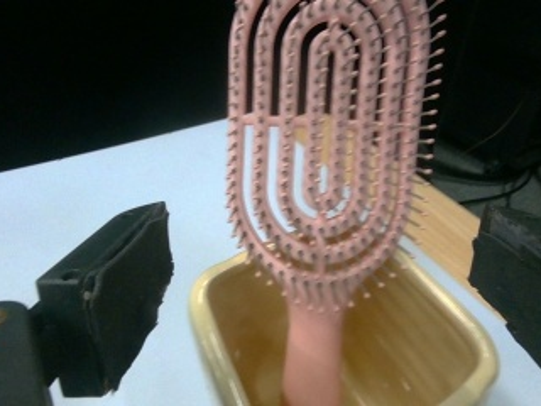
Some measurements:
The point at (338, 329) is at a depth of 129 millimeters.
Of the point at (87, 31) and the point at (212, 247), the one nearer the lens is the point at (212, 247).
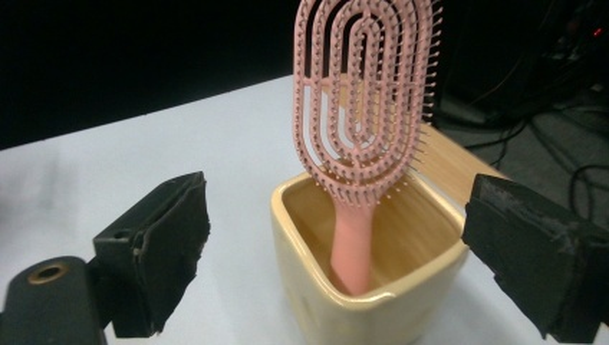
The point at (468, 150) is at a depth of 1294 millimeters.
Of the point at (359, 242) and the point at (244, 281), the one nearer the lens is the point at (359, 242).
